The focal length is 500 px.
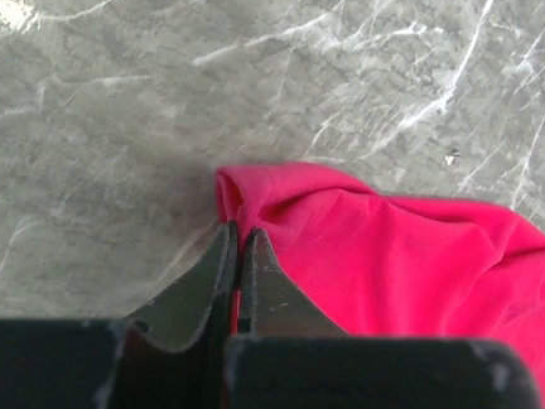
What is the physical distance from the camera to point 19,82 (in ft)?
0.65

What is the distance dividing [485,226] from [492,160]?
0.163 feet

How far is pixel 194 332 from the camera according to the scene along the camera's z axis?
7.3cm

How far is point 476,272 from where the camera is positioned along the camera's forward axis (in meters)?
0.35

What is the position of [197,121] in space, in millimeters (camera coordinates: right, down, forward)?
(-37, -41, 242)

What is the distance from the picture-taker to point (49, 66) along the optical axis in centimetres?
20.2

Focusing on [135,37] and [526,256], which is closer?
[135,37]

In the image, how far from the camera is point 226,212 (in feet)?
0.83

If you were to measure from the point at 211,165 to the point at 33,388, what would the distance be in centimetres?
22.3

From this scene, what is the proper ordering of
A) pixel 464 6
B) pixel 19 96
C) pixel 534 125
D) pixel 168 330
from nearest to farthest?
1. pixel 168 330
2. pixel 19 96
3. pixel 464 6
4. pixel 534 125

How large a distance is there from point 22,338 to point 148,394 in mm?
17

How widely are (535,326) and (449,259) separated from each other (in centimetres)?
17.0

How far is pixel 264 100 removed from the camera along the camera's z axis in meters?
0.26

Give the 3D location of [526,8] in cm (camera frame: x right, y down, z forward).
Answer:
(18.0, -13.9, 34.2)

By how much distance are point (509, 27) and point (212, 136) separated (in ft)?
0.76

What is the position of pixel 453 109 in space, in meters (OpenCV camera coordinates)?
(0.122, -0.064, 0.331)

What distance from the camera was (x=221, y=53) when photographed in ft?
0.78

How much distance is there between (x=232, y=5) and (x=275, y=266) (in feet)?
0.55

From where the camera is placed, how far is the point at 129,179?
23.2 cm

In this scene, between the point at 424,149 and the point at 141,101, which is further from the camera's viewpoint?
the point at 424,149

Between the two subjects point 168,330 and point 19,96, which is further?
point 19,96

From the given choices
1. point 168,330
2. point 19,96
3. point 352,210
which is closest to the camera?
point 168,330

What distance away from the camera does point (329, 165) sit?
29.0 cm
